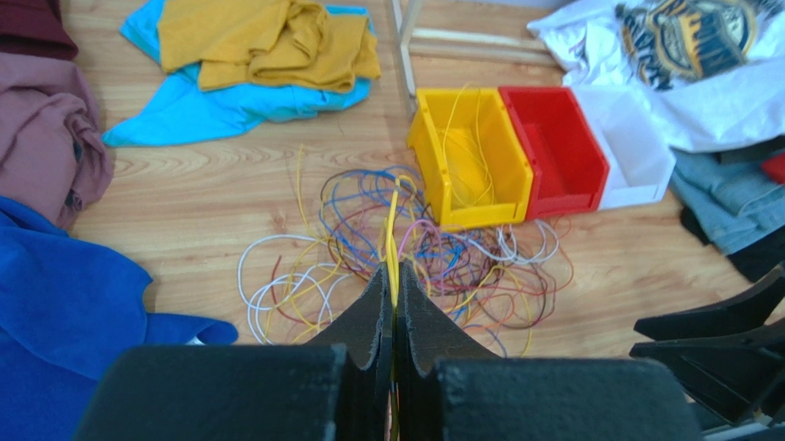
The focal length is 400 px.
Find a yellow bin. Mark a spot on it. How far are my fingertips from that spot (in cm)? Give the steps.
Where the fingertips would meet: pixel (396, 275), depth ≈ 14.9 cm
Yellow bin: pixel (475, 169), depth ≈ 57.1 cm
Ahead = object depth − fingertip depth = 57.1 − 14.9 = 42.2 cm
Right of the fingertips ≈ 11.2 cm
Down from the fingertips ≈ -9.8 cm
Distance = √(ahead² + right² + down²) = √(42.2² + 11.2² + (-9.8)²) = 44.7 cm
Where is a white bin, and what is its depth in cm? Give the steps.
Pixel: (641, 160)
Opposite edges: (615, 86), (641, 204)
Size in the image = √((641 − 615)² + (204 − 86)²) = 121 px
Actual size ≈ 18.6 cm
Depth = focal length × actual size ÷ size in the image = 400 × 18.6 ÷ 121 = 61.5 cm
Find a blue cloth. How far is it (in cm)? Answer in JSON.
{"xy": [75, 319], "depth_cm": 37.2}
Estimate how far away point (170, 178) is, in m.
0.470
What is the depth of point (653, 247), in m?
0.594
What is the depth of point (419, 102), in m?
0.497
